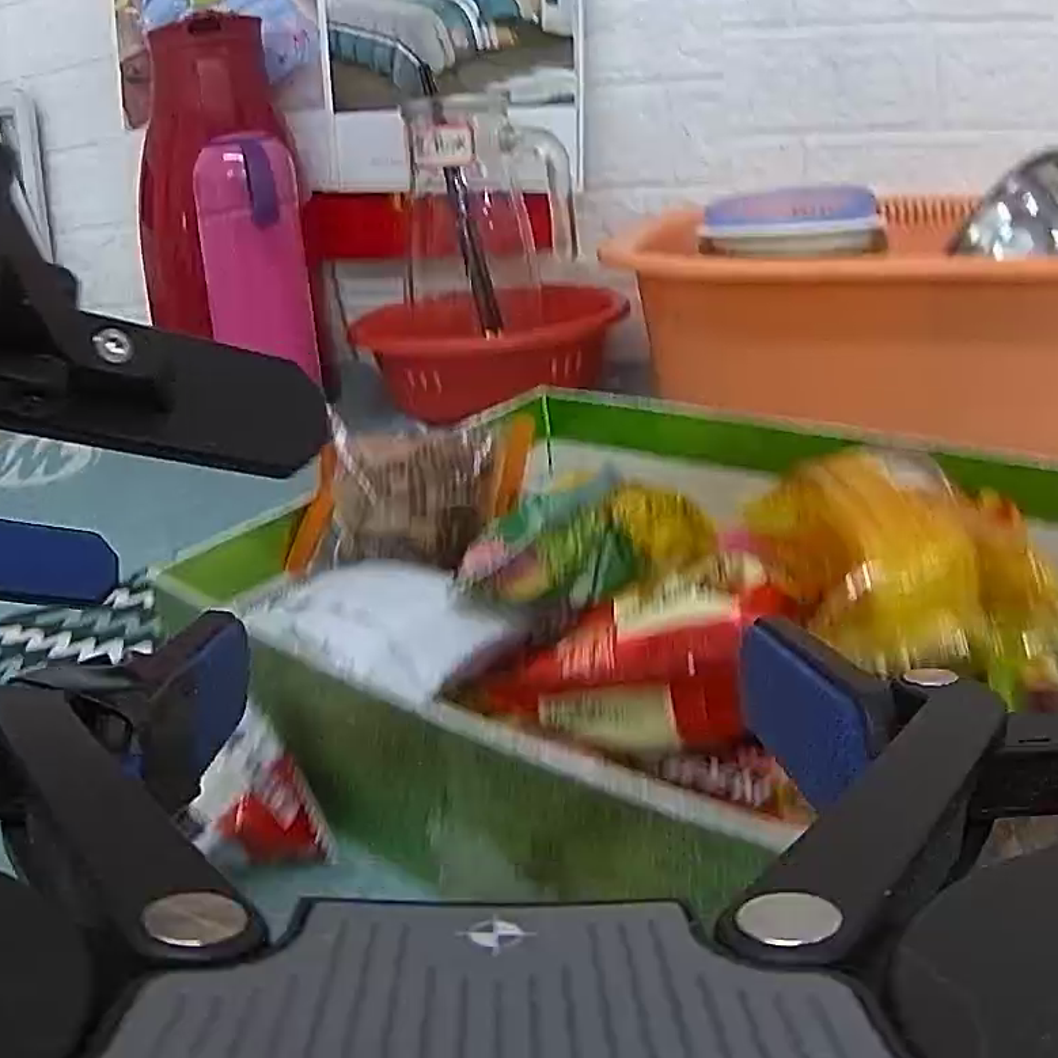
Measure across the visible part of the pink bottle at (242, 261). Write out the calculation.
Actual size ≈ 6.0 cm
Edge pixels: (203, 267), (304, 254)
Size in pixels = √((304 − 203)² + (267 − 254)²) = 102 px
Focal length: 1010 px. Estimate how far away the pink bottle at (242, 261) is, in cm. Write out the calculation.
Distance from the camera = focal length × actual size / size in pixels = 1010 × 6.0 / 102 = 59.4 cm
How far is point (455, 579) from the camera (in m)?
0.31
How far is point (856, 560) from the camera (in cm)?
22.3
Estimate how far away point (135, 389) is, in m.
0.13
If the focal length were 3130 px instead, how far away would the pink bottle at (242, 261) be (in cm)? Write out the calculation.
Distance from the camera = focal length × actual size / size in pixels = 3130 × 6.0 / 102 = 184.1 cm
